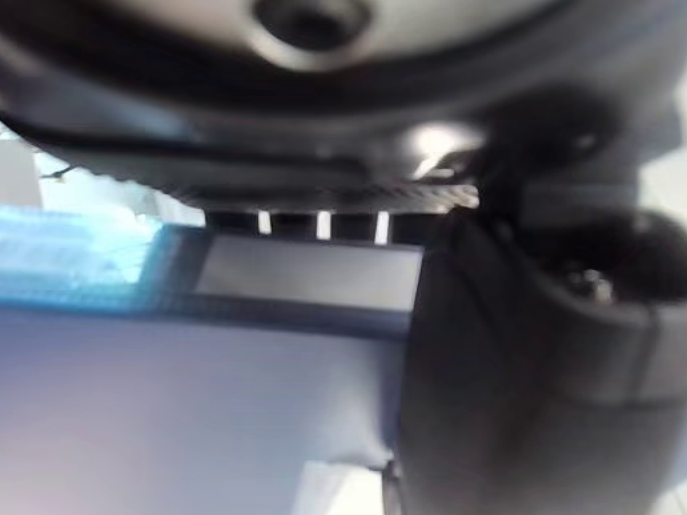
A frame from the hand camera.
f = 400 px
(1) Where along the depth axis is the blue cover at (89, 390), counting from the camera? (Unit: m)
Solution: 0.081 m
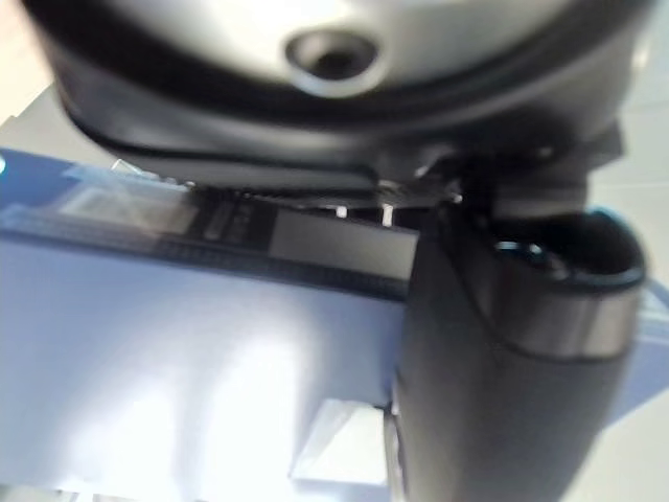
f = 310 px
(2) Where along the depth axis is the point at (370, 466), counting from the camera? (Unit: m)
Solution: 0.113 m
